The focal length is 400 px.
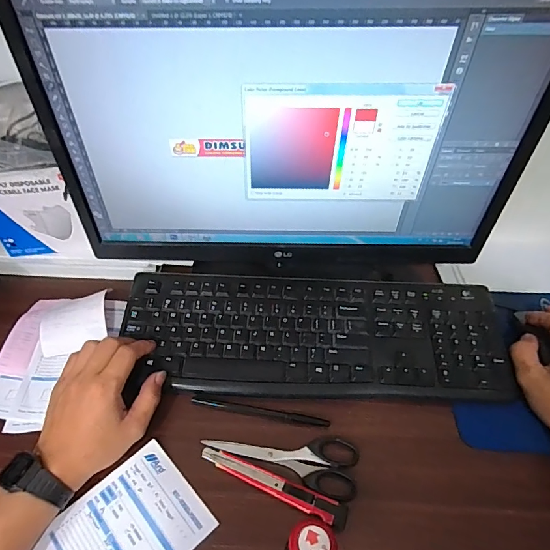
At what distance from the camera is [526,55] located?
328mm

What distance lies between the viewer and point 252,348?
1.444ft

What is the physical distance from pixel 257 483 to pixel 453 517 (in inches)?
7.31

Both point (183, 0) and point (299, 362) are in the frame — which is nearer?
point (183, 0)

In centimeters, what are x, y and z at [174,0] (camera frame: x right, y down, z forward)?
(-7.2, -19.3, 30.0)

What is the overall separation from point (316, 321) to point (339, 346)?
0.040m

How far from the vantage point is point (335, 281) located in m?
0.504

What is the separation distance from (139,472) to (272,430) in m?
0.137

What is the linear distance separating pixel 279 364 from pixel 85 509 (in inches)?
9.25

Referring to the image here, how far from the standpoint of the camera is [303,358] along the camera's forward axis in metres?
0.435

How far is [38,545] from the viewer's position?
12.49 inches

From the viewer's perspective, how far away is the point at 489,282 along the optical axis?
2.000ft

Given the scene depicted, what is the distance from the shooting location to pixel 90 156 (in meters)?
0.381

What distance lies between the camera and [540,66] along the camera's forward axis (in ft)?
1.093

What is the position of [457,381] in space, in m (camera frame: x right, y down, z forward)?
(0.194, 0.117, 0.423)

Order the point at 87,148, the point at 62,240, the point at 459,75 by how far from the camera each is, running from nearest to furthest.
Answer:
1. the point at 459,75
2. the point at 87,148
3. the point at 62,240

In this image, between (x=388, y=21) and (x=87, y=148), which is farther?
(x=87, y=148)

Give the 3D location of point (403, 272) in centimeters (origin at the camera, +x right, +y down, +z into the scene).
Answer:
(17.4, 0.2, 55.5)

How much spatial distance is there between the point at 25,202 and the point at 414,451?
1.653ft

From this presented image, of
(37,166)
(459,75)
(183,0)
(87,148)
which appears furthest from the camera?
(37,166)

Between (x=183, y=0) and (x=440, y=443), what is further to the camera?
(x=440, y=443)

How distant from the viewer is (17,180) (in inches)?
16.83

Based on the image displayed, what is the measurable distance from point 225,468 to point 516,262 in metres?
0.507
